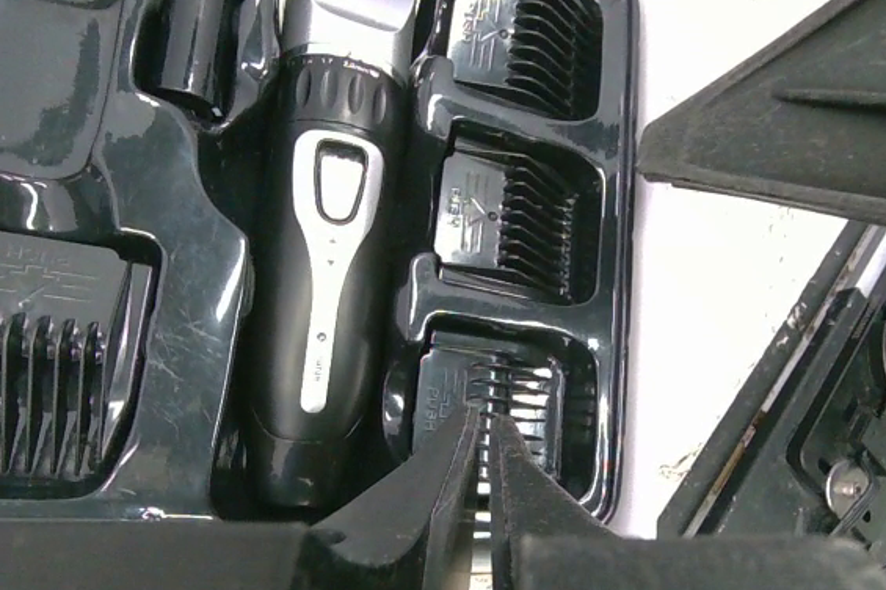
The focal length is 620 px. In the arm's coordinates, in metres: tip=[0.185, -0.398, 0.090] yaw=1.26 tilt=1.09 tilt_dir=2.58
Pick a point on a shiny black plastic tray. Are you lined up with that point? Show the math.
Shiny black plastic tray: pixel (190, 331)
Where the gripper would land if lowered vertically: (445, 434)
Offset right in the image ≈ -0.065 m
Offset up in the image ≈ 0.023 m
Image right, in the arm's axes = (cos(yaw), sin(yaw)) = (cos(1.26), sin(1.26)) = (0.306, 0.952)
Image up, in the arm's axes = (-sin(yaw), cos(yaw)) = (-0.952, 0.306)
Move = offset right × image right + offset up × image up = -0.065 × (0.306, 0.952) + 0.023 × (-0.952, 0.306) = (-0.042, -0.055) m
Target = tip + move = (0.185, -0.398) + (-0.042, -0.055) = (0.143, -0.453) m
Distance to move = √((-0.042)² + (-0.055)²) = 0.069 m
Lined up (within 0.02 m)? 0.069 ≥ 0.02, so no
